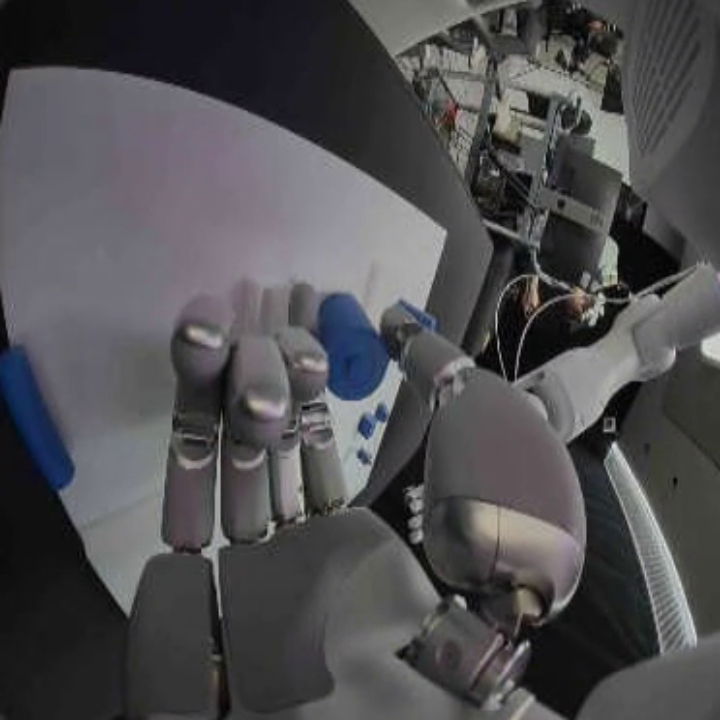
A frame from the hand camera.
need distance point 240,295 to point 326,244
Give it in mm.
About 64 mm

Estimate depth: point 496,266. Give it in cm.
About 125.9 cm

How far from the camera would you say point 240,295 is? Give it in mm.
About 128 mm

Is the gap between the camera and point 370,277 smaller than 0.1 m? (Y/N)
N

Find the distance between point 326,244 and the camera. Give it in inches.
About 6.5 in

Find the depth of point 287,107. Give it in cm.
About 10.5 cm

